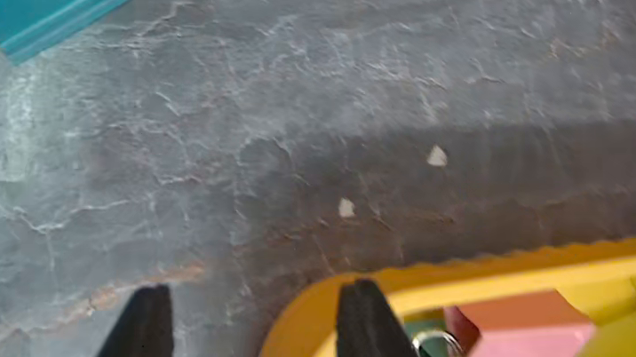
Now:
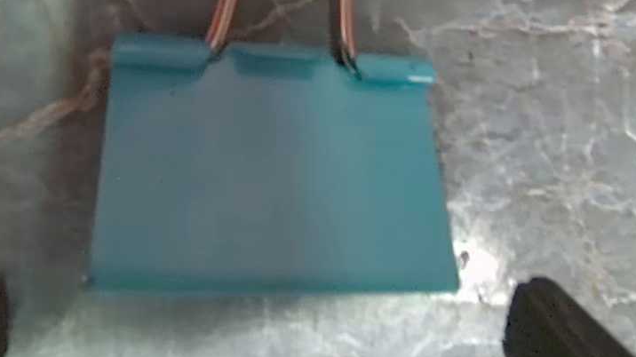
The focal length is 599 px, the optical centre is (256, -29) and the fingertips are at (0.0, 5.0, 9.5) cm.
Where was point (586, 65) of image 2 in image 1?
[131, 61]
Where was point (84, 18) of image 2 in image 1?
out of view
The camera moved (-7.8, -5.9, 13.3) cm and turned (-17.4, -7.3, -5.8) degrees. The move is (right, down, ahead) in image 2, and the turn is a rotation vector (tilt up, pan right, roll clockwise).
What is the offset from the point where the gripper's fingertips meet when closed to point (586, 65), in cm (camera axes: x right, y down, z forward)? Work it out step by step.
Same point in image 1: (131, 61)
Lens distortion: small
Without the rotation = (131, 61) rotated by (17.4, 7.3, 5.8) degrees = (210, -131)
Parallax in x = 210 - 586 = -376 px
Pixels from centre = 210 - 256 = -46 px
Depth = (focal length * move right - pixels from centre * move ahead) / parallax = (599 * (-7.8) - (-46) * 13.3) / (-376) = (-4672.2 - (-611.8)) / (-376) = -4060.4 / (-376) = 10.8 cm
Right of the camera = (x - centre x) * depth / focal length = (586 - 256) * 10.8 / 599 = 5.9 cm
Down from the camera = (y - centre y) * depth / focal length = (65 - (-29)) * 10.8 / 599 = 1.7 cm
Offset = (right, down, depth) - fingertips = (5.9, 1.7, 10.8) - (0.0, 5.0, 9.5) = (5.9, -3.3, 1.3) cm
Between the fingers? no
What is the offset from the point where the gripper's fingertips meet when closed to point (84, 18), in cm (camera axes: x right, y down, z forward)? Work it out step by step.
Same point in image 1: out of view, so can't triangulate
Estimated depth ~ 9.4 cm
Right of the camera = (x - centre x) * depth / focal length = (84 - 256) * 9.4 / 599 = -2.7 cm
Down from the camera = (y - centre y) * depth / focal length = (18 - (-29)) * 9.4 / 599 = 0.7 cm
Offset = (right, down, depth) - fingertips = (-2.7, 0.7, 9.4) - (0.0, 5.0, 9.5) = (-2.7, -4.3, -0.1) cm
Between the fingers? no
